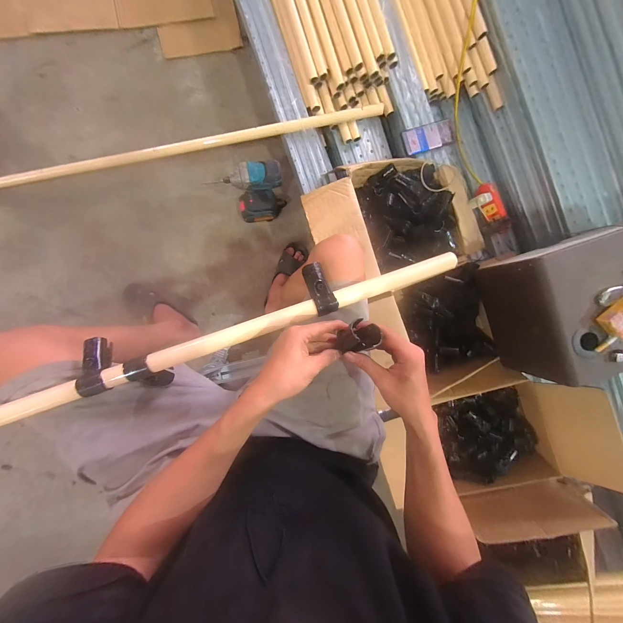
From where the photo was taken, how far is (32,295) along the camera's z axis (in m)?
0.827

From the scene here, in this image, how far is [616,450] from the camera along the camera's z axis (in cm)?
59.1

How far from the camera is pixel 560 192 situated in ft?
2.457

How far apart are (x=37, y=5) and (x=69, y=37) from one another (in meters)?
0.113

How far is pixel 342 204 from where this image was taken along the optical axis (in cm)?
64.5

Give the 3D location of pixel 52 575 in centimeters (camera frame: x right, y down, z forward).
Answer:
(-22.6, 23.0, 23.4)

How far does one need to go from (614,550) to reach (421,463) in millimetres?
1319

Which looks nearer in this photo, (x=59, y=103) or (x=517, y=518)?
(x=517, y=518)

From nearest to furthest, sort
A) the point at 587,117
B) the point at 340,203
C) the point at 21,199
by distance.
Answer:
the point at 340,203 < the point at 587,117 < the point at 21,199

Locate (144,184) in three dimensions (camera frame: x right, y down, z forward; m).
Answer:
(-0.539, -0.410, 0.863)

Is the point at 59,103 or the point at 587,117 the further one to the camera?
the point at 59,103

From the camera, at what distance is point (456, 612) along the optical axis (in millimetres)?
234

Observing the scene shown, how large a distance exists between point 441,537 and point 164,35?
146.0 centimetres

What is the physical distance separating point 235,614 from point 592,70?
1.254 m

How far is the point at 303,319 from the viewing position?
406mm

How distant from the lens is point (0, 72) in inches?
34.07

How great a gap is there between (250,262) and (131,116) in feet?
1.823

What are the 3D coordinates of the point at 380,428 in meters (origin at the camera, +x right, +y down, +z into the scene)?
(0.115, 0.195, 0.447)

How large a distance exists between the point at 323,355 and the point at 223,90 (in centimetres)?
103.2

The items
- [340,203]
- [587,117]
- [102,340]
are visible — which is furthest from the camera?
[587,117]

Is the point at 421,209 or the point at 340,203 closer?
the point at 340,203

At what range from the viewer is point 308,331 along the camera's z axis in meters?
0.352

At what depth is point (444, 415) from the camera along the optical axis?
0.840m
